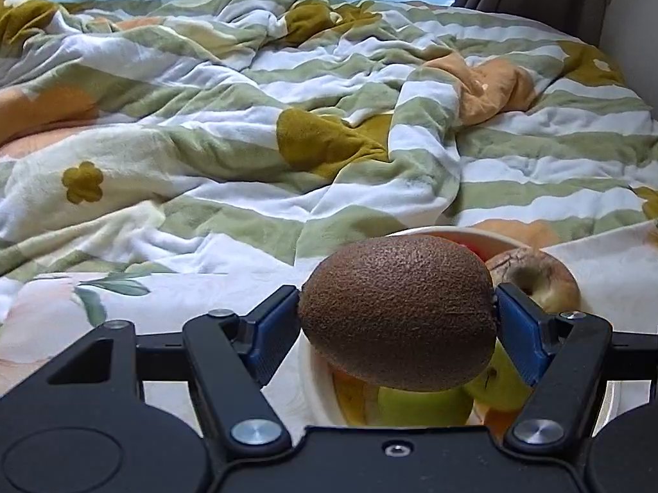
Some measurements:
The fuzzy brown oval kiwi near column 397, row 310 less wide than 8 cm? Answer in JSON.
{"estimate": true}
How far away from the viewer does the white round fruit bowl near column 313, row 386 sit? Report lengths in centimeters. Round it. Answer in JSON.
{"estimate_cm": 24}
